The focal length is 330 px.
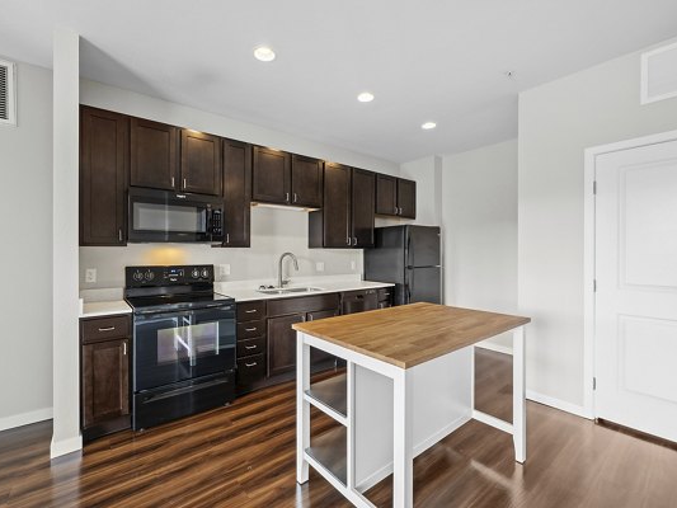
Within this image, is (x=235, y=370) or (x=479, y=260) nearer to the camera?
(x=235, y=370)

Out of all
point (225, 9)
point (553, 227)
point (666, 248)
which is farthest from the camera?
point (553, 227)

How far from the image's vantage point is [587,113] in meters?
2.65

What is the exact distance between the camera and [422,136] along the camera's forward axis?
4.09 metres

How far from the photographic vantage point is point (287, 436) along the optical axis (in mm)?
2361

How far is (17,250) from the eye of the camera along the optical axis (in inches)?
96.4

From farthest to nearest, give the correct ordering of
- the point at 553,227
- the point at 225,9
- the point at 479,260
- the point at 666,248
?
the point at 479,260 → the point at 553,227 → the point at 666,248 → the point at 225,9

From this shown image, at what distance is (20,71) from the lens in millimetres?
2445

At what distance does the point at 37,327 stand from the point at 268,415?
77.1 inches

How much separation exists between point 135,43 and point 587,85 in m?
3.39

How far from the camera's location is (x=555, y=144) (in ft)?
9.28

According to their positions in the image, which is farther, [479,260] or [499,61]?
[479,260]

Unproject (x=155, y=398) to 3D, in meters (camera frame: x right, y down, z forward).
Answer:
(-1.40, 1.10, 2.46)

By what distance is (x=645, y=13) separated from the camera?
201cm

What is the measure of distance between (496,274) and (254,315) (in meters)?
3.18

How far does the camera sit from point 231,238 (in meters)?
3.27

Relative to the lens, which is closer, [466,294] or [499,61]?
[499,61]

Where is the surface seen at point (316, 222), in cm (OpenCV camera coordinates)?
(-28, -39, 411)

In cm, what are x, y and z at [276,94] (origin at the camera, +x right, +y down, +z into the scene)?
(-57, -146, 299)

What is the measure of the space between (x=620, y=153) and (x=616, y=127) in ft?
0.64

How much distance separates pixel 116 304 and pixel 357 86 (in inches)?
108

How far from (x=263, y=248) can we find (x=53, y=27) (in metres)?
2.43

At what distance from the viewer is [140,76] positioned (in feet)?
8.72
